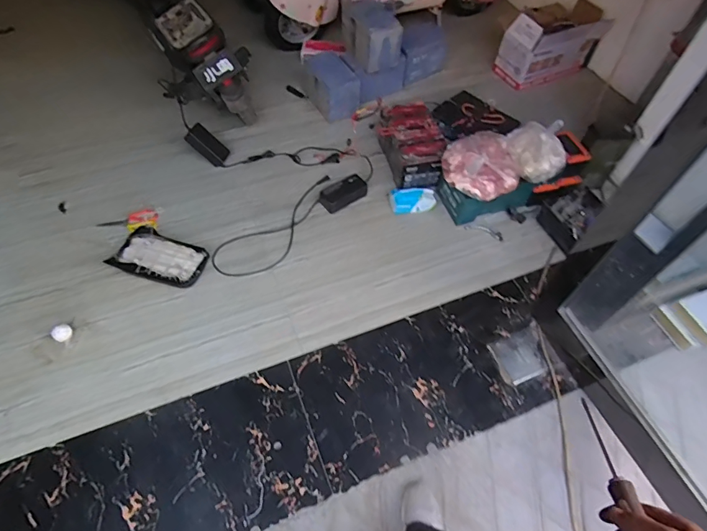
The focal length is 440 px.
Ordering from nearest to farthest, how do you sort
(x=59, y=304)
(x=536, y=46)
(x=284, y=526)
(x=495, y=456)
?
(x=284, y=526), (x=495, y=456), (x=59, y=304), (x=536, y=46)

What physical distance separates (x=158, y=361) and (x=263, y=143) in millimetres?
962

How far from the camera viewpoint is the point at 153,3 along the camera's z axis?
1554mm

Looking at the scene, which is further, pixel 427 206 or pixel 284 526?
pixel 427 206

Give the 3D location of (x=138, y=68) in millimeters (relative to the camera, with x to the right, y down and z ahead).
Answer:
(-954, -874, 1936)

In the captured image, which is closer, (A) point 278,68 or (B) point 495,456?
(B) point 495,456

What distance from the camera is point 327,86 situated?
1769mm

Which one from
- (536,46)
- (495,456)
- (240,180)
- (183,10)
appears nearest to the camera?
(495,456)

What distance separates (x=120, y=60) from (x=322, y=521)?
2.015 meters

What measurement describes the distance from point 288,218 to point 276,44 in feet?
3.494

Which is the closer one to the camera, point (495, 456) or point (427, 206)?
point (495, 456)

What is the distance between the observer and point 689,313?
4.452ft

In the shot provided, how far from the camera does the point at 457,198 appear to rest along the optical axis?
159.9 centimetres

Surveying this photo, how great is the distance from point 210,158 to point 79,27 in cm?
95.2

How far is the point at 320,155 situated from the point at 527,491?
1.345 metres

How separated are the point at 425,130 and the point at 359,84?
0.426m

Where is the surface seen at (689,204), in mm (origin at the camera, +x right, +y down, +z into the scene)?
(1297, -234, 1685)

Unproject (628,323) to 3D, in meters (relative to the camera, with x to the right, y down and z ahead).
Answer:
(0.876, 0.185, 1.393)

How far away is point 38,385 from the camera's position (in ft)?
3.922

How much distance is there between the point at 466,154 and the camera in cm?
148.6

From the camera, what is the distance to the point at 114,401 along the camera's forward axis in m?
1.170

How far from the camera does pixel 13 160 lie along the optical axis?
5.503 feet

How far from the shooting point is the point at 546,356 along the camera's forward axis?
132.3 cm
